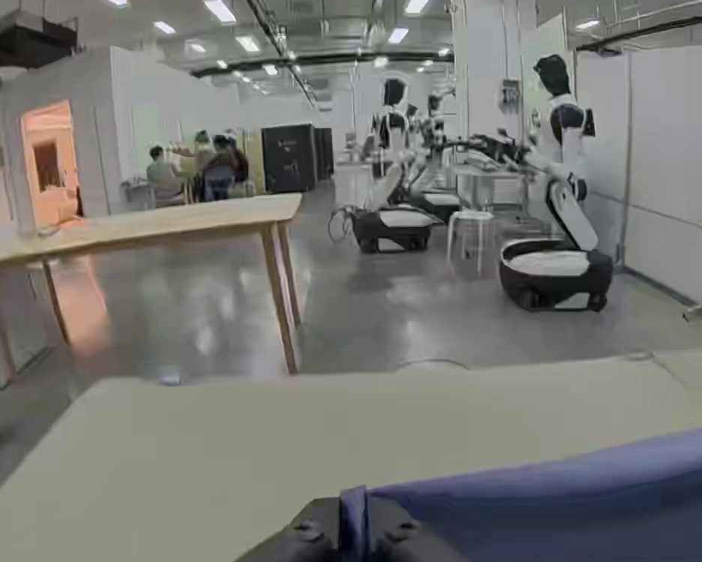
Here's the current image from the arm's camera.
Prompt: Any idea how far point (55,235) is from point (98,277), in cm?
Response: About 249.0 cm

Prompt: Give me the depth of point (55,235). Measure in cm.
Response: About 185.5 cm

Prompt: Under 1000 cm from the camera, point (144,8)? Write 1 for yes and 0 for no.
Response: 1

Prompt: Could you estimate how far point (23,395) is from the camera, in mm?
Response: About 1809 mm

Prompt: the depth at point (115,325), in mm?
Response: About 2778 mm

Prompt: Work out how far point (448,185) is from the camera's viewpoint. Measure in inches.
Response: About 195.3 in

